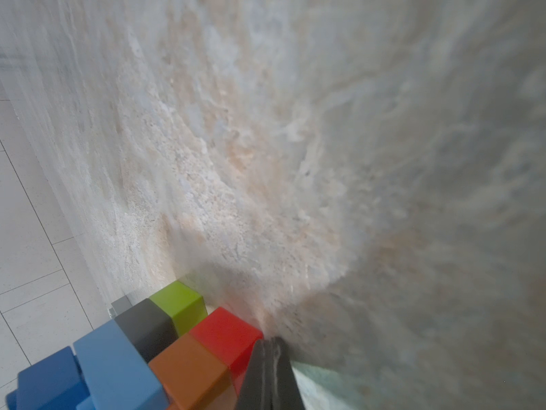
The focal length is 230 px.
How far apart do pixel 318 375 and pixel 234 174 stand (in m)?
0.07

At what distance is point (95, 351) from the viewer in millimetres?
100

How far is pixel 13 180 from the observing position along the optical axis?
1.742 feet

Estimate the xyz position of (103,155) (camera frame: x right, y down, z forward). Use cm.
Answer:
(-12.7, -3.4, 17.1)

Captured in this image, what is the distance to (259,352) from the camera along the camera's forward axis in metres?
0.08

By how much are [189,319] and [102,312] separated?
26.93 inches

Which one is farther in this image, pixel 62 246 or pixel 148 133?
pixel 62 246

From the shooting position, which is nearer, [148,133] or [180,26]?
[180,26]

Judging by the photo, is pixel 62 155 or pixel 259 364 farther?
pixel 62 155

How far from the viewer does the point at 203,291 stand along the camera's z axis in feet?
0.42

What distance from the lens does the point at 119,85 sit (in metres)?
0.12

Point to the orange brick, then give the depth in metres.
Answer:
(190, 369), 0.084 metres

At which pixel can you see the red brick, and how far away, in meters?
(226, 331), 0.100 meters

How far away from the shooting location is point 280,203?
70mm

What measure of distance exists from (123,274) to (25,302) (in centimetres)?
48.1

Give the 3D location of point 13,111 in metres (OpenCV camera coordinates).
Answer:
(-0.607, -0.204, 0.529)

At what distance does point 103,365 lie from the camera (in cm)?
9.2

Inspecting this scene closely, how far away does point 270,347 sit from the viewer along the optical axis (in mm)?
85

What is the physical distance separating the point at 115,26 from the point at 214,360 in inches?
5.36
